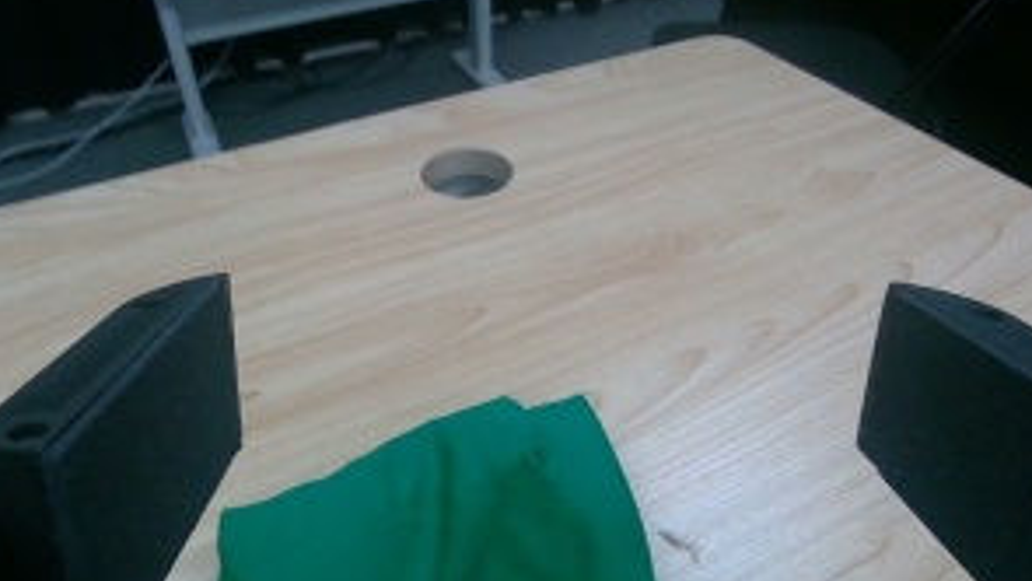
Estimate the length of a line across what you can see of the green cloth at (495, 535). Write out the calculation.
Actual size ≈ 11.8 cm
Endpoints: (222, 535), (645, 535)
Apparent size = 645 - 222 = 423 px
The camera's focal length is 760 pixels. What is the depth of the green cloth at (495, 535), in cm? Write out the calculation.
Depth = focal length · actual size / apparent size = 760 · 11.8 / 423 = 21.2 cm
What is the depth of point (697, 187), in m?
0.397
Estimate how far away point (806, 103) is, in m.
0.464
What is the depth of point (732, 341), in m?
0.309
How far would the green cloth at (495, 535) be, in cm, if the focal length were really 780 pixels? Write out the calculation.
Depth = focal length · actual size / apparent size = 780 · 11.8 / 423 = 21.8 cm
